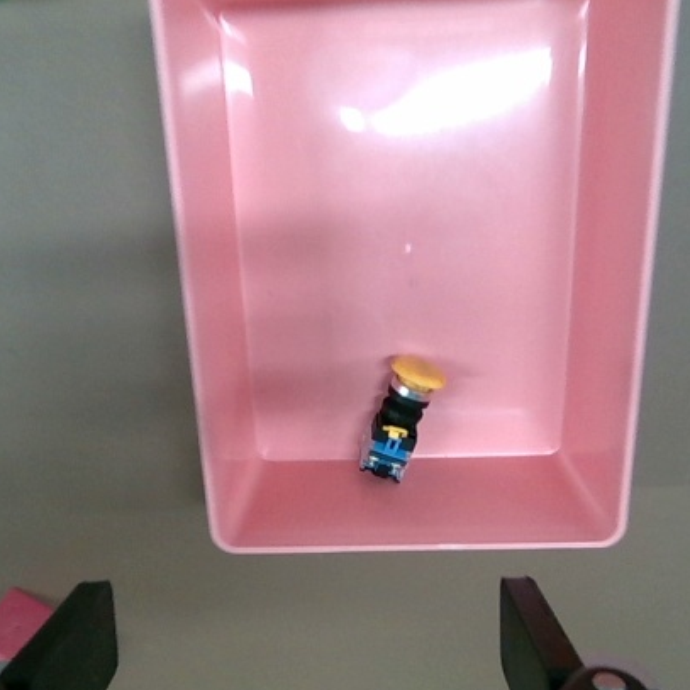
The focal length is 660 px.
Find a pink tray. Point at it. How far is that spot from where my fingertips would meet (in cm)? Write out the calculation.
Where the fingertips would meet: at (308, 590), depth ≈ 16.4 cm
Pink tray: at (417, 129), depth ≈ 40.8 cm
Forward = object depth − fingertip depth = 40.8 − 16.4 = 24.4 cm
Right of the fingertips ≈ 5.2 cm
Down from the fingertips ≈ -19.8 cm
Distance = √(forward² + right² + down²) = √(24.4² + 5.2² + (-19.8)²) = 31.9 cm
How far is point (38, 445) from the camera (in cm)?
48.3
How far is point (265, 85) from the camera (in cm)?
40.4
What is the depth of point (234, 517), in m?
0.408
